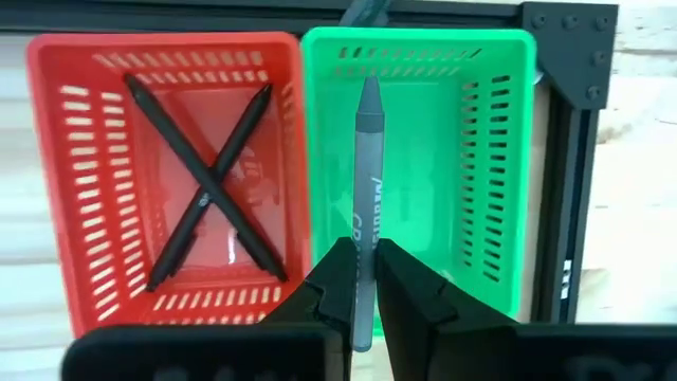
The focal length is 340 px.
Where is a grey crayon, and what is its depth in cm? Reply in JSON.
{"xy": [366, 159], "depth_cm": 9.1}
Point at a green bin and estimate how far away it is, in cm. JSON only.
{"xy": [497, 159], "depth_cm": 19.1}
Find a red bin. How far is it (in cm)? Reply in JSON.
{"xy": [63, 180], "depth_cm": 15.1}
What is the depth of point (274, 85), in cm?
20.0
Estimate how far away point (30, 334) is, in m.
0.215
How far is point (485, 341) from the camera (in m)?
0.045
